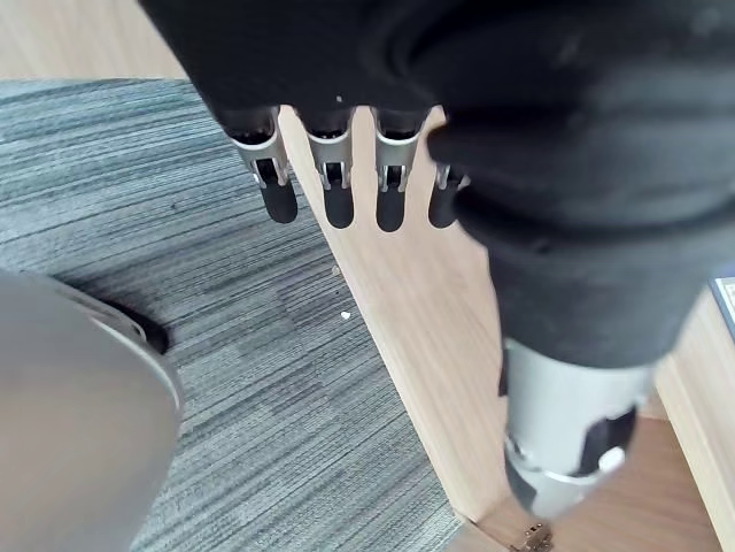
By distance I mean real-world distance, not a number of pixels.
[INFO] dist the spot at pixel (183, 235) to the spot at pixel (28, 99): 11.0 inches
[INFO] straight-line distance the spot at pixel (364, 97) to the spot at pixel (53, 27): 22.1 inches
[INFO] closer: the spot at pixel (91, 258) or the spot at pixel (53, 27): the spot at pixel (53, 27)
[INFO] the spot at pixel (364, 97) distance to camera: 2.6 inches
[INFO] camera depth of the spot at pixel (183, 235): 21.3 inches
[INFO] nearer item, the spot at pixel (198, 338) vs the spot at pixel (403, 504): the spot at pixel (198, 338)
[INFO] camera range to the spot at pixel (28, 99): 19.3 inches
